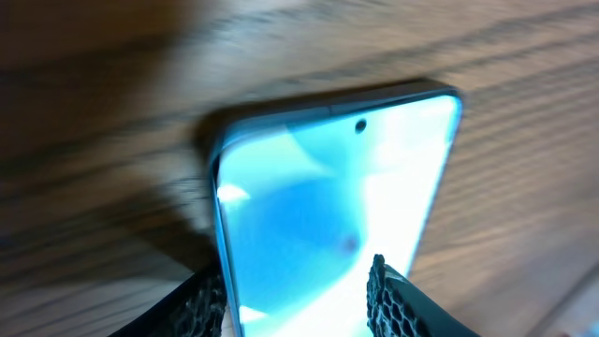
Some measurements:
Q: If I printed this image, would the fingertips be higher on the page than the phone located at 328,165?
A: no
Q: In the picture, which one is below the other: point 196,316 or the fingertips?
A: point 196,316
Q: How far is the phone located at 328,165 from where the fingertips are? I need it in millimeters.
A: 38
